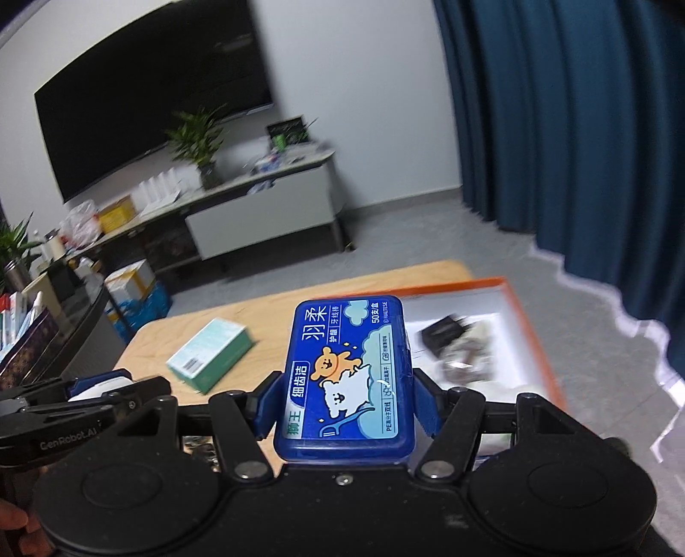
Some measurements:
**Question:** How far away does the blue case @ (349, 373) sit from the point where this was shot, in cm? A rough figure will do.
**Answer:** 13 centimeters.

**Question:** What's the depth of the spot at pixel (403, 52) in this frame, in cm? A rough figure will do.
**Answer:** 122 centimeters.

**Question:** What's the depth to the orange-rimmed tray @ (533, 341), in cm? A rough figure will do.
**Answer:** 25 centimeters.

